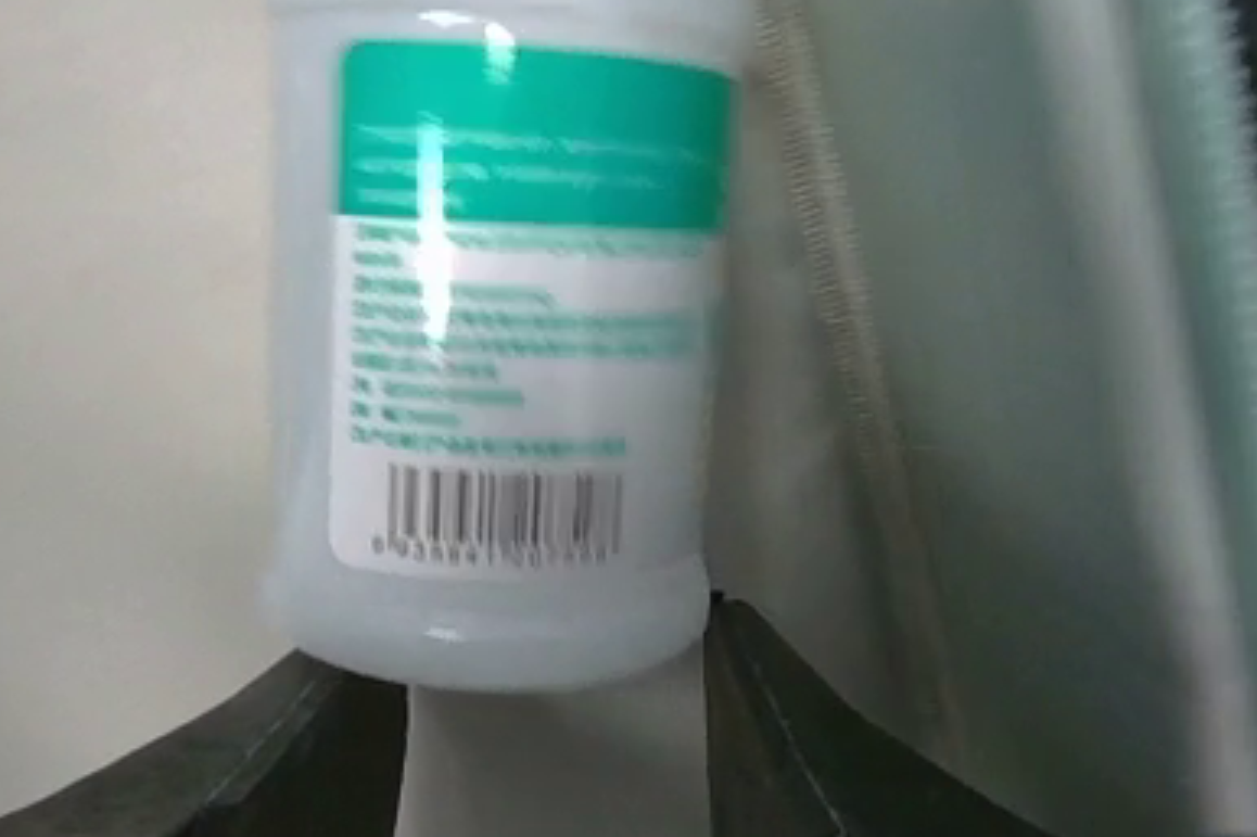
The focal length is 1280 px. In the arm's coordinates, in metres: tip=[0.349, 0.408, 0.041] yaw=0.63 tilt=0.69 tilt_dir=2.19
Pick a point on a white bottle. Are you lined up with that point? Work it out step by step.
White bottle: at (512, 4)
Spot straight below the gripper: (555, 609)
Error right in the image ≈ -0.001 m
Error up in the image ≈ 0.063 m
Image right, in the arm's axes = (cos(yaw), sin(yaw)) = (cos(0.63), sin(0.63)) = (0.808, 0.589)
Image up, in the arm's axes = (-sin(yaw), cos(yaw)) = (-0.589, 0.808)
Move = error right · image right + error up · image up = -0.001 · (0.808, 0.589) + 0.063 · (-0.589, 0.808) = (-0.038, 0.050) m
Goal = tip + move = (0.349, 0.408) + (-0.038, 0.050) = (0.311, 0.458) m
Distance to move = √((-0.038)² + 0.050²) = 0.063 m
Lined up (within 0.02 m)? 0.063 ≥ 0.02, so no
